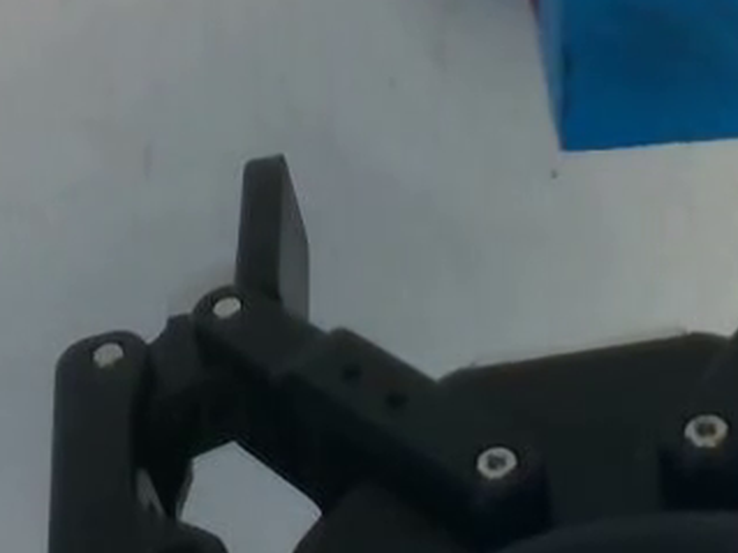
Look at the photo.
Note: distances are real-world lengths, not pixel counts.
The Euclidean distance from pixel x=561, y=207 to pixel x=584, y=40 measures 16.0 centimetres.
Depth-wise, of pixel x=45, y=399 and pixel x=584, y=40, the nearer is pixel x=584, y=40.
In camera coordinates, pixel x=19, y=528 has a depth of 56.5 centimetres.
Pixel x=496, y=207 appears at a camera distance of 45.6 centimetres.
